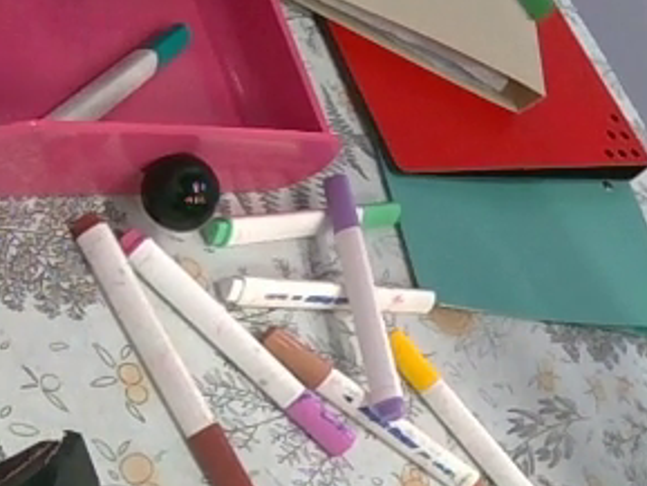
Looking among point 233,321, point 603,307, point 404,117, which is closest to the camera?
point 233,321

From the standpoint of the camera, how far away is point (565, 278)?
57.4 centimetres

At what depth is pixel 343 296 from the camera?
43.2 cm

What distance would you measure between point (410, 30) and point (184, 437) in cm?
29.9

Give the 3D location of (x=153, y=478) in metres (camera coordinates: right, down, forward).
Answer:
(-0.059, 0.083, 0.335)

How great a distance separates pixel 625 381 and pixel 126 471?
344mm

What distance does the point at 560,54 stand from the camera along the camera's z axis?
2.214ft

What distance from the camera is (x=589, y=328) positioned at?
57.3cm

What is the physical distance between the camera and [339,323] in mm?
437

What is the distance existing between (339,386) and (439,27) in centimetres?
25.8

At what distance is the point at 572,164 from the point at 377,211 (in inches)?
7.11

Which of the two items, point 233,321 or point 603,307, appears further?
point 603,307

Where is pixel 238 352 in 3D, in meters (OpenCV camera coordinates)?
(-0.033, 0.044, 0.379)

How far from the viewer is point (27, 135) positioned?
324mm

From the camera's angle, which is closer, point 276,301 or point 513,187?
point 276,301

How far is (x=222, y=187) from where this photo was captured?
0.427 meters

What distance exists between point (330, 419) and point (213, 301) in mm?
67

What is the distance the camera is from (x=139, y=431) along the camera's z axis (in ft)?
1.123

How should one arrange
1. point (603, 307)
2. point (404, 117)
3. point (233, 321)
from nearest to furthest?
point (233, 321)
point (404, 117)
point (603, 307)

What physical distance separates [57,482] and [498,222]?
17.70 inches

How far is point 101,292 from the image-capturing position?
365 mm

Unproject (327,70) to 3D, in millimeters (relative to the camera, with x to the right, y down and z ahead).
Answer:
(4, -93, 541)
